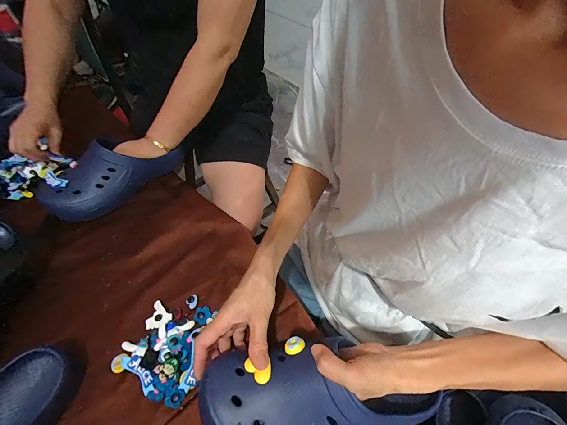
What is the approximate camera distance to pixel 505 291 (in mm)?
206

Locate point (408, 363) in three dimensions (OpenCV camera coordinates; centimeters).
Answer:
(13.2, 16.0, 28.1)

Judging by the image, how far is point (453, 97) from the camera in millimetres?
169

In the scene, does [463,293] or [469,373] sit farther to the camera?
[469,373]

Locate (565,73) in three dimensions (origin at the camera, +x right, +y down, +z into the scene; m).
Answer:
(0.134, -0.067, 0.127)

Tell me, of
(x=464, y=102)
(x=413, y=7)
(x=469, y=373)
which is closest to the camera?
(x=464, y=102)

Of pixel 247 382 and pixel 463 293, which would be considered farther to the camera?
pixel 247 382

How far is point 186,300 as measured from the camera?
41.7 cm

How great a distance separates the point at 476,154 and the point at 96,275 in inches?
21.44

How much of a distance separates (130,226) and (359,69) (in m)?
0.48

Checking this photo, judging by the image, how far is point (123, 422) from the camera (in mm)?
343

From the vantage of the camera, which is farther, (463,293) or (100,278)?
(100,278)

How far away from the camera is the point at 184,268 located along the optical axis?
0.45 m

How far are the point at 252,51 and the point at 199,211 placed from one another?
0.43m

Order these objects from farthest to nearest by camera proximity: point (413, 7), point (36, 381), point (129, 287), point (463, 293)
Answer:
point (129, 287)
point (36, 381)
point (463, 293)
point (413, 7)

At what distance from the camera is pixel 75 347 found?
15.33 inches

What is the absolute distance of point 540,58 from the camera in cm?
13.3

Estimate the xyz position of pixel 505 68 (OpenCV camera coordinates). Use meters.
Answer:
(0.119, -0.078, 0.143)

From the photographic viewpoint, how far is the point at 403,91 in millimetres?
204

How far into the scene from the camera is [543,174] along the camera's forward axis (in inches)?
5.88

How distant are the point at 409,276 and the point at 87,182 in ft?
1.82

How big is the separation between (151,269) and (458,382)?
44.9 cm

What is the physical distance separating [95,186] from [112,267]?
0.16 metres
